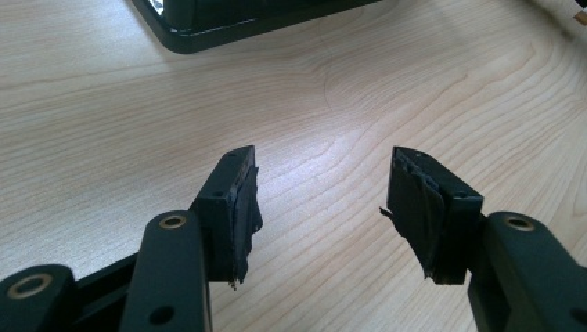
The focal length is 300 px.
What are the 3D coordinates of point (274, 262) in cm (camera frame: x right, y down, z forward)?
(-0.8, 4.3, 13.5)

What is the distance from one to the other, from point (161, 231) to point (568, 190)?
0.929 ft

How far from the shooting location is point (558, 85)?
0.29 metres

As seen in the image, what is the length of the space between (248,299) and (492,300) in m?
0.09

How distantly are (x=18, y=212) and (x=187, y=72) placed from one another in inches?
3.85

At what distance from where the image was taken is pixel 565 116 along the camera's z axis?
0.888ft

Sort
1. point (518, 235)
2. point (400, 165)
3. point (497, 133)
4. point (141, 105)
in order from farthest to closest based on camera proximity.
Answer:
1. point (497, 133)
2. point (141, 105)
3. point (400, 165)
4. point (518, 235)

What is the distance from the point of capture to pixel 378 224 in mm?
160

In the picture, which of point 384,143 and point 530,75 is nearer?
point 384,143

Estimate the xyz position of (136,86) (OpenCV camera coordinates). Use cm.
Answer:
(-8.0, -4.1, 15.2)

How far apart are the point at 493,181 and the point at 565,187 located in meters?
0.07

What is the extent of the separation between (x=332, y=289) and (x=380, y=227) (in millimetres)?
43

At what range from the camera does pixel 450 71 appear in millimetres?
245

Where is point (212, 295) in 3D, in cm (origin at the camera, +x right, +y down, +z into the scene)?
(-3.3, 5.2, 12.1)

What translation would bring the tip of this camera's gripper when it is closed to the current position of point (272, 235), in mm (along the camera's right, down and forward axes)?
(-20, 30, 28)

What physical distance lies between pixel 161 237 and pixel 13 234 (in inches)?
3.45

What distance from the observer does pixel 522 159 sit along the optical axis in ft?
0.73

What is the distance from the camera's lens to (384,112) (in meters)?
0.20

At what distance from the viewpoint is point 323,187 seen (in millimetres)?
159

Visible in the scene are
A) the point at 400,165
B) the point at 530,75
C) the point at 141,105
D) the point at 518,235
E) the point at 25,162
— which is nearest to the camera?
the point at 518,235

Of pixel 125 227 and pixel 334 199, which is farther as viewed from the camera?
pixel 334 199

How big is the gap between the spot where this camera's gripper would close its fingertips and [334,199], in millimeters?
51

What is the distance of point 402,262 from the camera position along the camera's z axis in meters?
0.15

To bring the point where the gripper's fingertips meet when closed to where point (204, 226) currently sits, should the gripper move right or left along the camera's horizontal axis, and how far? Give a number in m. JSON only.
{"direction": "left", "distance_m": 0.032}

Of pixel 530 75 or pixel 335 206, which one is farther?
pixel 530 75

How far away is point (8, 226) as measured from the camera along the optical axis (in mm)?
111

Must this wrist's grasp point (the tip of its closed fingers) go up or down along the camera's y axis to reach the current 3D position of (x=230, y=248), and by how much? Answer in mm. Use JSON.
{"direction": "down", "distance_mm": 19}
